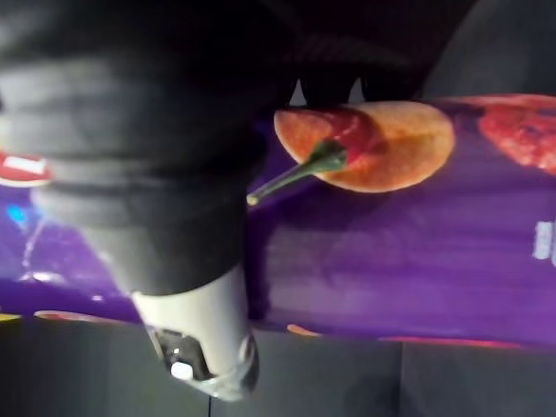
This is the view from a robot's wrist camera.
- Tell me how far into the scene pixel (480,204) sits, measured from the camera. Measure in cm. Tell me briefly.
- That's 6.9 centimeters.
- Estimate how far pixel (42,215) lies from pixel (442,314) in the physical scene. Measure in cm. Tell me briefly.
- Estimated: 11.0 centimeters.
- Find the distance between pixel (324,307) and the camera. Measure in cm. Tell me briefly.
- That's 7.5 centimeters.
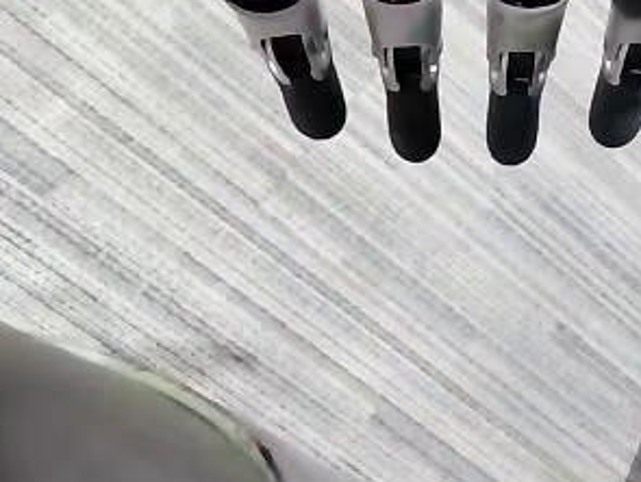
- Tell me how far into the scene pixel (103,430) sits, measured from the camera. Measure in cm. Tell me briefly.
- That's 13.7 centimeters.
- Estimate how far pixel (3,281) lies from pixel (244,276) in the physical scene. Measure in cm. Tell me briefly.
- Estimated: 17.4 centimeters.
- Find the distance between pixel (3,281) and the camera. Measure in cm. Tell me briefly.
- That's 58.3 centimeters.
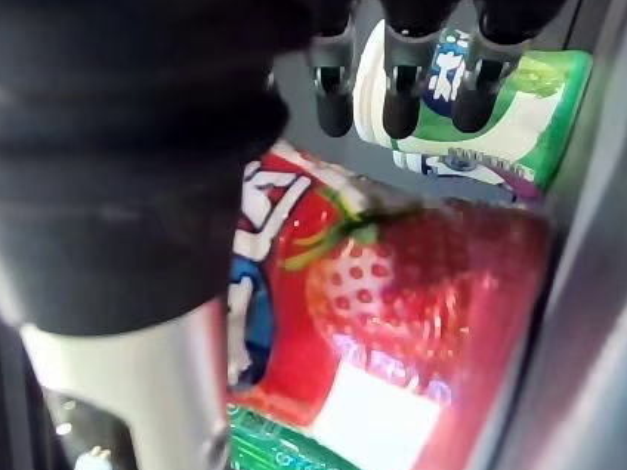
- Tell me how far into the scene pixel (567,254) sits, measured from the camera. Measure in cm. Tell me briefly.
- That's 10.7 centimeters.
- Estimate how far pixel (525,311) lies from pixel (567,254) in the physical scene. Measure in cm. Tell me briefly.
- Estimated: 1.8 centimeters.
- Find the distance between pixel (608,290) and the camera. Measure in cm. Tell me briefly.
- That's 7.8 centimeters.
